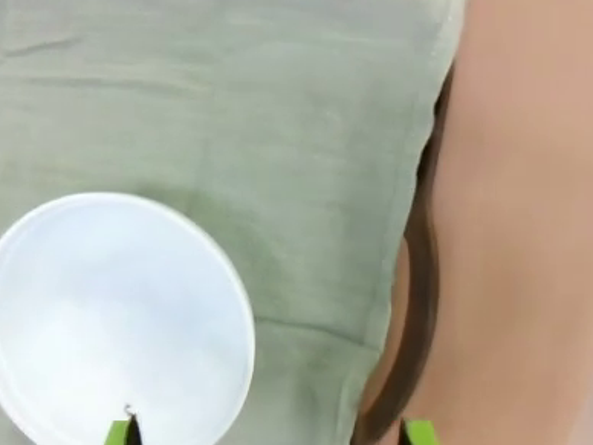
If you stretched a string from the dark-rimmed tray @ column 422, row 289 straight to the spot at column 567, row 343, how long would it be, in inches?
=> 3.9
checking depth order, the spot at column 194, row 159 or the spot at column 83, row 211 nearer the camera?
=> spot at column 83, row 211
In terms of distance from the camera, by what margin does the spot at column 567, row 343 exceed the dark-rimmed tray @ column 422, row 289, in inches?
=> 1.4
